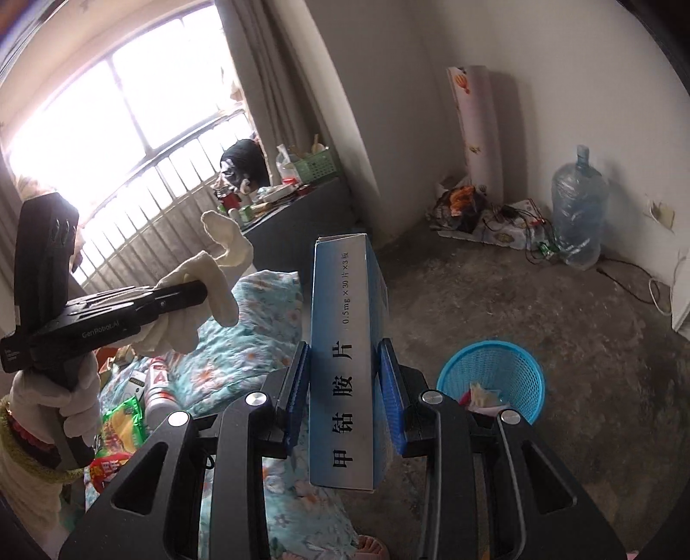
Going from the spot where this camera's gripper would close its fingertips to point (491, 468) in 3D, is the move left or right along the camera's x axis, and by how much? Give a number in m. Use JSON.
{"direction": "right", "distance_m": 0.042}

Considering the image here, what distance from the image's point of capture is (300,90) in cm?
109.3

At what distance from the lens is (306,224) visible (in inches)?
47.63

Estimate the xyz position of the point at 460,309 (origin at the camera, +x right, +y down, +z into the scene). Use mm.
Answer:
(433, 92, 902)

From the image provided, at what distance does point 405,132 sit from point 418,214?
0.462 meters

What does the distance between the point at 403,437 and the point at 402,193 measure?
1.349 metres

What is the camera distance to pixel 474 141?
94.6 centimetres

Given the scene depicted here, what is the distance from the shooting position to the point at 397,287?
1.100 metres

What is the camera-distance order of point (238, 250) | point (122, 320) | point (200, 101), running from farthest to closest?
1. point (200, 101)
2. point (238, 250)
3. point (122, 320)

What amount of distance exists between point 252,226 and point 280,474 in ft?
3.330

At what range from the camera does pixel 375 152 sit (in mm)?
1108

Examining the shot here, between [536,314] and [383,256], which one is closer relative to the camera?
[536,314]

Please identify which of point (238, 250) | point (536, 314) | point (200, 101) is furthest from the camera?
point (200, 101)

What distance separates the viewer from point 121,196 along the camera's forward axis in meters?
1.603

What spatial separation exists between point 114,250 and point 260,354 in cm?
240.1

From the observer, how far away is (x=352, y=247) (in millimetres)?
141

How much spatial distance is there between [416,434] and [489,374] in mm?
676

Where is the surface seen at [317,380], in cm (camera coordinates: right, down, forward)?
(-1.1, 4.3, 11.3)

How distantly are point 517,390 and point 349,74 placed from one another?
128.3cm

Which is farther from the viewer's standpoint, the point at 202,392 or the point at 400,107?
the point at 400,107

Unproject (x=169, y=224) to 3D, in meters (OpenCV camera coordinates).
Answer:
(-1.539, -0.537, 1.970)

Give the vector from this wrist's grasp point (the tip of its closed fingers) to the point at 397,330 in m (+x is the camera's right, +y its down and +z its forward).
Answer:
(0.199, 0.130, 0.812)

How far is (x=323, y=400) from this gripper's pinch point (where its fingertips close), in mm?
27

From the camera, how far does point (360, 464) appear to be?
0.091 meters

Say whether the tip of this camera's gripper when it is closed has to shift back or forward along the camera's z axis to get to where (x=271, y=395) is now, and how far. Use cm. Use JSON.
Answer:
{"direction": "back", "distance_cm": 4.6}

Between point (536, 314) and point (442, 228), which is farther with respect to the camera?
point (442, 228)

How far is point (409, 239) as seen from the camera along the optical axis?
132.1cm
